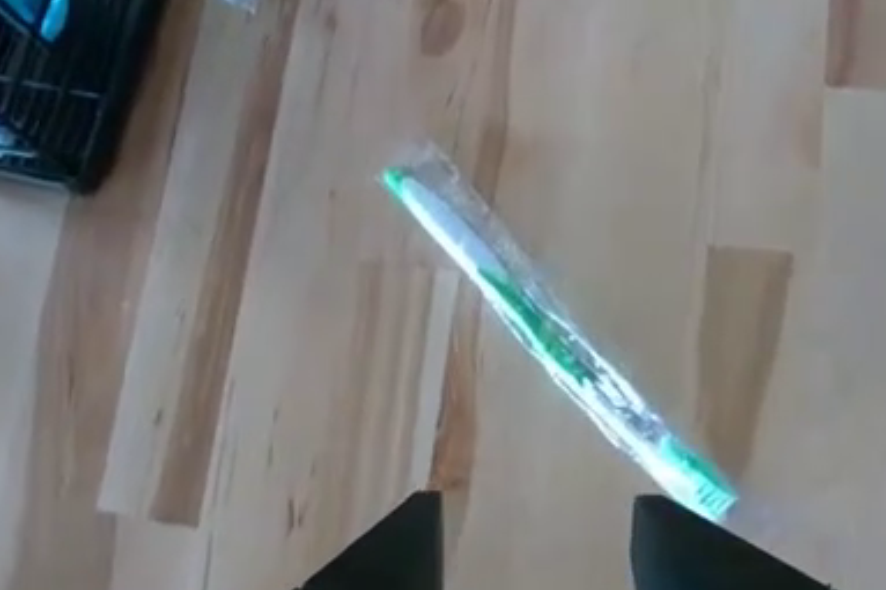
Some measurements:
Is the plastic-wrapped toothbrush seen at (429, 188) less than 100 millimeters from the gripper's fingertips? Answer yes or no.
no

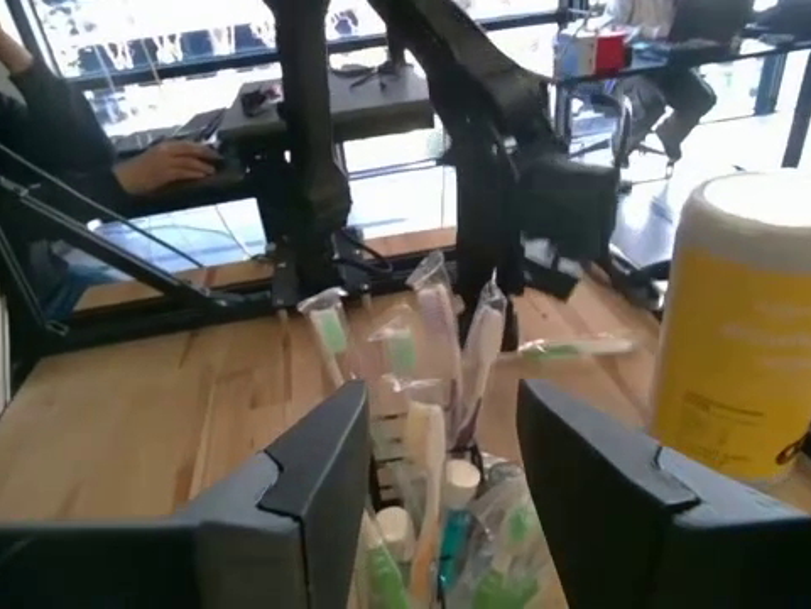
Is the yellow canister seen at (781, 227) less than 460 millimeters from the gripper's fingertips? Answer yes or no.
yes

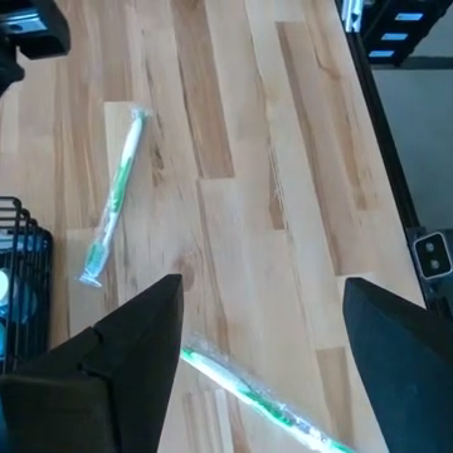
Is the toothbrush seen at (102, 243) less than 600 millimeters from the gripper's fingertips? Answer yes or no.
yes

